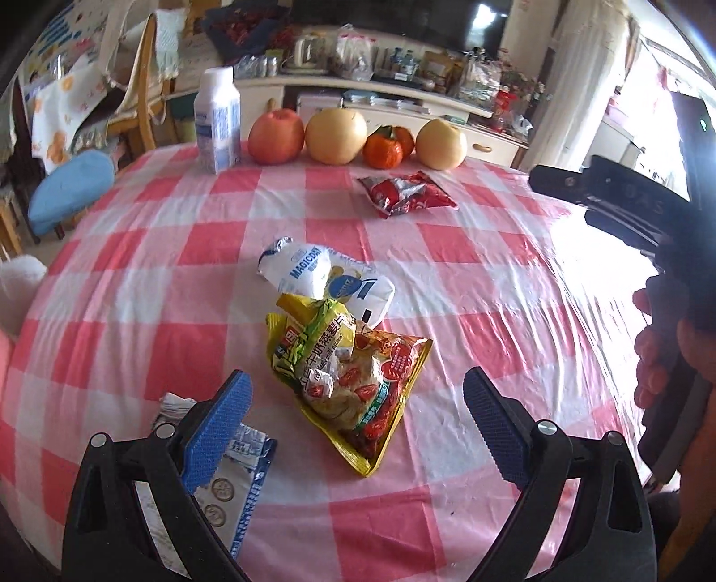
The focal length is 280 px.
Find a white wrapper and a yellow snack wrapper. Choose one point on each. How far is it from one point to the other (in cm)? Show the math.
White wrapper: at (327, 273), depth ≈ 18.9 cm
Yellow snack wrapper: at (354, 381), depth ≈ 12.6 cm
Offset across the image ≈ 5.9 cm
Depth offset = 18.9 - 12.6 = 6.3 cm
Straight-line distance = √(offset across the image² + depth offset²) = √(5.9² + 6.3²) = 8.6 cm
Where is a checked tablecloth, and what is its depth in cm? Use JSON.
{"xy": [470, 278], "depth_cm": 23.4}
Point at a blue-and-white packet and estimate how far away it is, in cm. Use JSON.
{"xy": [242, 475], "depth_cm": 9.3}
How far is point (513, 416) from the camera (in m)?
0.072
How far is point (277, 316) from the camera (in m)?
0.135
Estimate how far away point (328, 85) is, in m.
1.004
